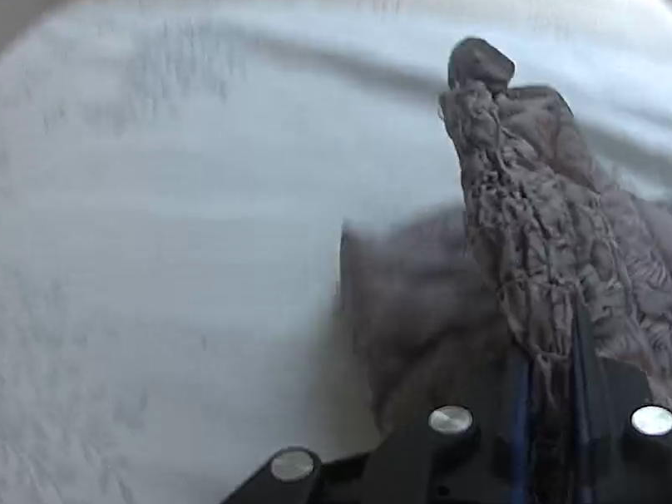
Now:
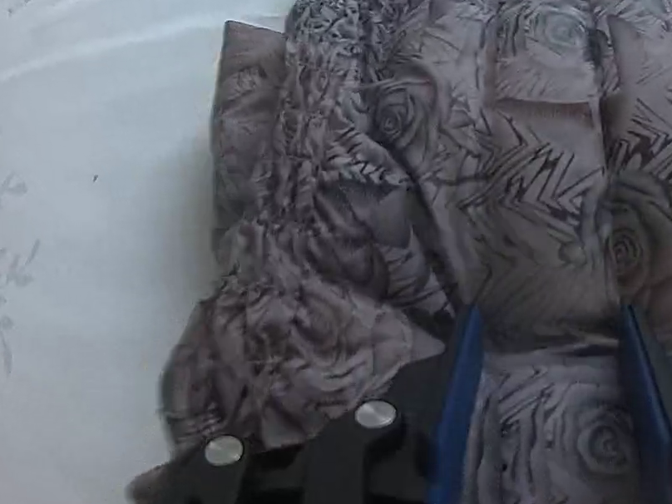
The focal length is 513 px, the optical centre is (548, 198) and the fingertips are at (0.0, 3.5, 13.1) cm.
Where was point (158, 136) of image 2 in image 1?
[266, 312]
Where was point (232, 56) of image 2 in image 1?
[359, 257]
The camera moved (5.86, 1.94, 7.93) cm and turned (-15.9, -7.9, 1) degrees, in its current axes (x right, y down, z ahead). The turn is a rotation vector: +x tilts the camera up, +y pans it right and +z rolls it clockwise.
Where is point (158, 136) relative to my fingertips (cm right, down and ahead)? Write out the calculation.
Same point in image 1: (266, 312)
Lens distortion: too large to triangulate
Estimated depth ≈ 17.0 cm
Right of the camera ≈ -16.6 cm
Down from the camera ≈ -2.6 cm
From the fingertips = (right, down, depth) − fingertips = (-16.6, -2.6, 17.0) − (0.0, 3.5, 13.1) = (-16.6, -6.1, 3.9) cm
Is that point where the fingertips would close? no
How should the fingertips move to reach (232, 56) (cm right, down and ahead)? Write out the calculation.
Same point in image 1: (359, 257)
Lens distortion: too large to triangulate
Estimated depth ≈ 15.0 cm
Right of the camera ≈ -11.1 cm
Down from the camera ≈ -5.0 cm
From the fingertips = (right, down, depth) − fingertips = (-11.1, -5.0, 15.0) − (0.0, 3.5, 13.1) = (-11.1, -8.5, 1.9) cm
Is that point where the fingertips would close? no
